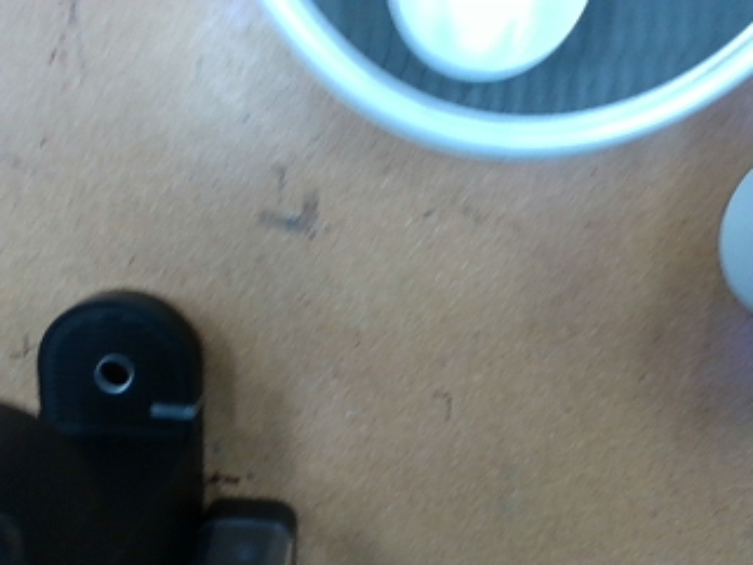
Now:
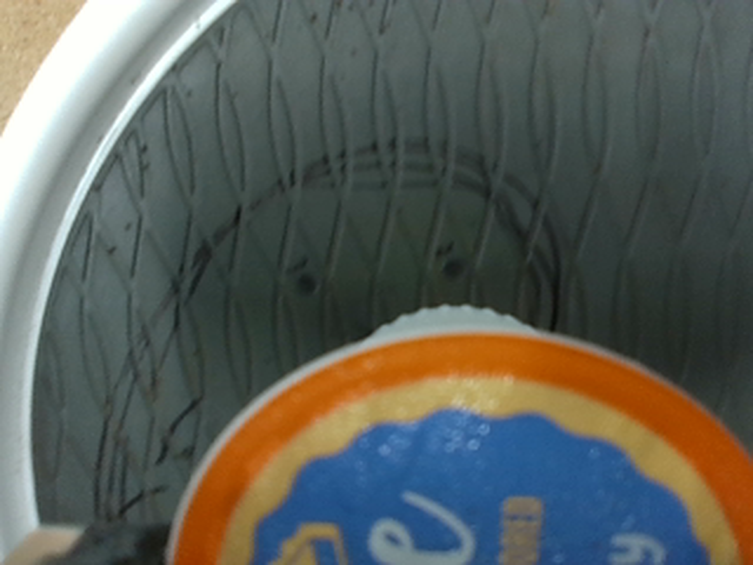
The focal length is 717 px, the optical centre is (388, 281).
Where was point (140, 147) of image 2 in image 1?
out of view
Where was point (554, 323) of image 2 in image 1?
out of view
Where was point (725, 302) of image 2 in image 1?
out of view
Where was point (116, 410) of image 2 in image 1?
out of view
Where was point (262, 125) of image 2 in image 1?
out of view
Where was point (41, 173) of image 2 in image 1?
out of view
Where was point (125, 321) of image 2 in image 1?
out of view
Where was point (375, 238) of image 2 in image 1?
out of view
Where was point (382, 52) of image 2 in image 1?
out of view
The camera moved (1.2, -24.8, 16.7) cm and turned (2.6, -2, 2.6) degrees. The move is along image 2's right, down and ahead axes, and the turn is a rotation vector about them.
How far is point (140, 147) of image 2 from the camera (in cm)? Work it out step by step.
Same point in image 1: out of view, so can't triangulate
Depth ≈ 14.1 cm
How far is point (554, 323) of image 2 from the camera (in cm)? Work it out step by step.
Same point in image 1: out of view, so can't triangulate
Depth ≈ 14.6 cm
